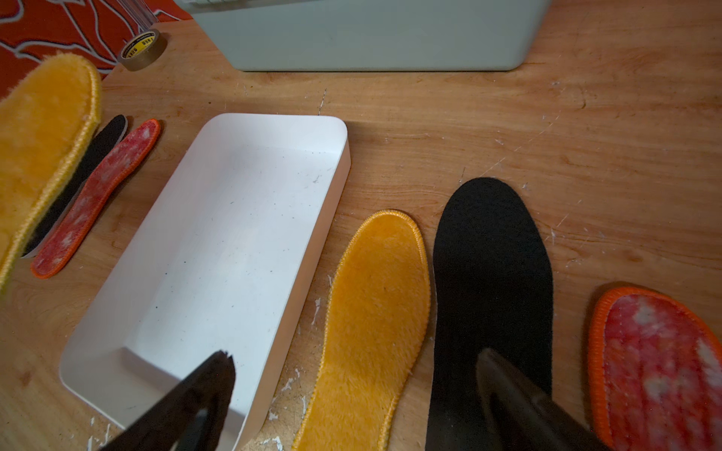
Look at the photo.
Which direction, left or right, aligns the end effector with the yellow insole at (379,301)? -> right
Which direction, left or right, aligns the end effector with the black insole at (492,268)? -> right
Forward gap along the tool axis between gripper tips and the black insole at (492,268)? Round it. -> 4 in
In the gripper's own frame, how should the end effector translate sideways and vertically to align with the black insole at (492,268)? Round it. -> 4 in right, 1 in down
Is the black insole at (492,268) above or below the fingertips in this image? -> above
